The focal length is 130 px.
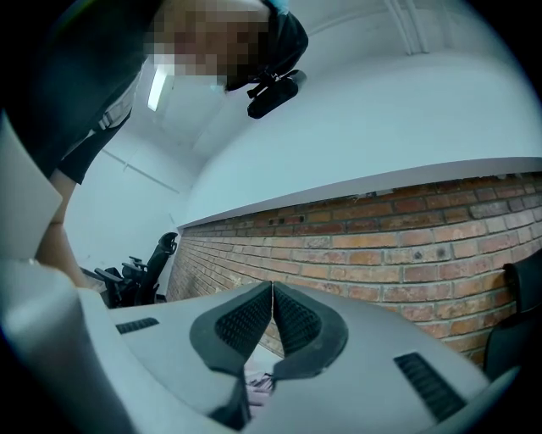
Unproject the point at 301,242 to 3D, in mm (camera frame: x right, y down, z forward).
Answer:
(132, 112, 552)

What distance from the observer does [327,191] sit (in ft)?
1.51

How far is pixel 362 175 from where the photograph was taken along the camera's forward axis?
0.35 meters

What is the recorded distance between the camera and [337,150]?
45.5 centimetres

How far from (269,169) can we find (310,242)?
0.47 m

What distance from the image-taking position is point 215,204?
106.1 cm

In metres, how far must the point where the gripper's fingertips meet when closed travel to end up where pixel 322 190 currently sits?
0.43

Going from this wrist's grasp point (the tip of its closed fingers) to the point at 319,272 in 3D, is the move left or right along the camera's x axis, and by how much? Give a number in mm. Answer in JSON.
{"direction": "right", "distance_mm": 188}

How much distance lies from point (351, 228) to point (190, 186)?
3.06 m

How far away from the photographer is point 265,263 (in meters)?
0.64

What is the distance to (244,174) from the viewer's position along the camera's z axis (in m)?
0.92

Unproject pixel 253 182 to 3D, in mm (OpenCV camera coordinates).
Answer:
(-115, -212, 774)

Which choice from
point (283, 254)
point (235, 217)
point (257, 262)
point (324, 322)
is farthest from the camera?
point (235, 217)

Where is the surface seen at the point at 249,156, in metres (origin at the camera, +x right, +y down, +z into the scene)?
(-0.194, -0.513, 1.016)

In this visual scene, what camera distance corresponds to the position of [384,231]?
1.160ft

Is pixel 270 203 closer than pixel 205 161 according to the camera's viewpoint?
Yes

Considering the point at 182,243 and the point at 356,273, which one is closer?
the point at 356,273

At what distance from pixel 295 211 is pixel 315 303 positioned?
0.59 meters

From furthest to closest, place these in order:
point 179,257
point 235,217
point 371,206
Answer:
point 179,257, point 235,217, point 371,206

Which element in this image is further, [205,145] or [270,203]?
[205,145]

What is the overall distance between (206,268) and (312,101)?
165.9 centimetres

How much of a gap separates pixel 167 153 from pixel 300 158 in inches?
122.61

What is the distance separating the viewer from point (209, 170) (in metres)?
1.94

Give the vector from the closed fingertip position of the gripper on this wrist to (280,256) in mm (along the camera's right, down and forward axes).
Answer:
(48, 137, 486)

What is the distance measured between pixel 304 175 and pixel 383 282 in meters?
0.48

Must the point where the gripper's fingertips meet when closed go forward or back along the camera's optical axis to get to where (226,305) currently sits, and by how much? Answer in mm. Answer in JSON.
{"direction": "back", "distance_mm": 43}

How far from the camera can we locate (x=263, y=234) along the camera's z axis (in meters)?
0.73
